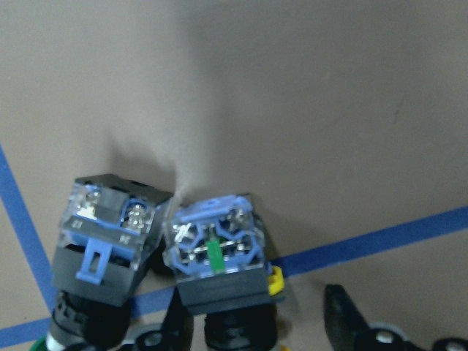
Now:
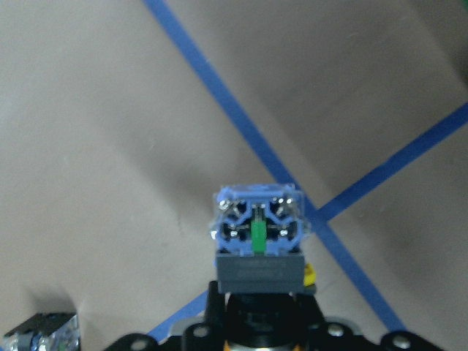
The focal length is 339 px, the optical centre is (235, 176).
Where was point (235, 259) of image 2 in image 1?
moved
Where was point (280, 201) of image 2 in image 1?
moved
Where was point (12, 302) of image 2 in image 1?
[55, 167]
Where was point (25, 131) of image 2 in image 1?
out of view
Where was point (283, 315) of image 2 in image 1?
moved
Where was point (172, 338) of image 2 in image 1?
on the gripper
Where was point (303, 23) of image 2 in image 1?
out of view
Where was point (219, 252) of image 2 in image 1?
moved
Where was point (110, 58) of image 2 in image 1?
out of view
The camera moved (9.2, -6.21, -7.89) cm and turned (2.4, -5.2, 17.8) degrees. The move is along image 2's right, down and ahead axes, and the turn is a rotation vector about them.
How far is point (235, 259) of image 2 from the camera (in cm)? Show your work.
Match in image 1: it moved, so can't triangulate
Estimated depth ≈ 13.6 cm
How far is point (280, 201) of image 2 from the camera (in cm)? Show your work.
Match in image 1: it moved, so can't triangulate
Estimated depth ≈ 14.3 cm
